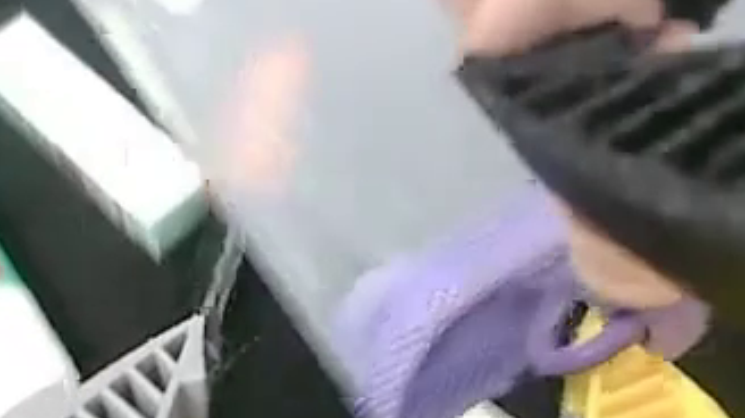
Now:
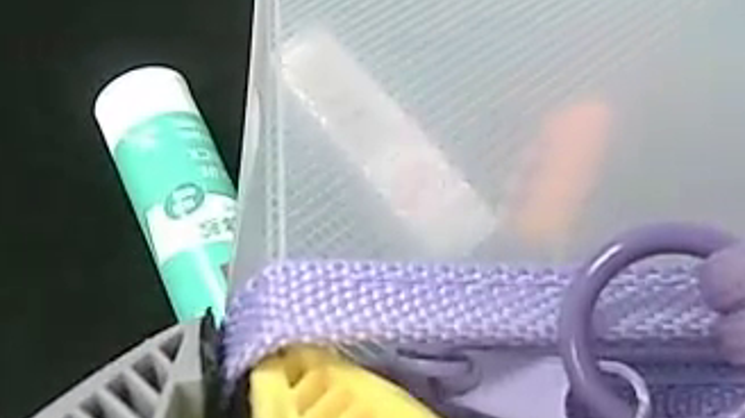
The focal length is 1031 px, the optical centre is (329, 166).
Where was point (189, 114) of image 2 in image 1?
out of view
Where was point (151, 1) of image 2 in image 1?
out of view
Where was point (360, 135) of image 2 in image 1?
[77, 115]
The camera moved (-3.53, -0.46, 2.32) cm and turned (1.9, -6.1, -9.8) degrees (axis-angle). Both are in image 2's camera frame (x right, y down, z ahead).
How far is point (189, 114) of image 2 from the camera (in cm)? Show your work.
In image 1: out of view, so can't triangulate
Depth by eye ≈ 20.4 cm
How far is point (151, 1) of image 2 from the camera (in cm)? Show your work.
In image 1: out of view, so can't triangulate
Depth by eye ≈ 24.6 cm
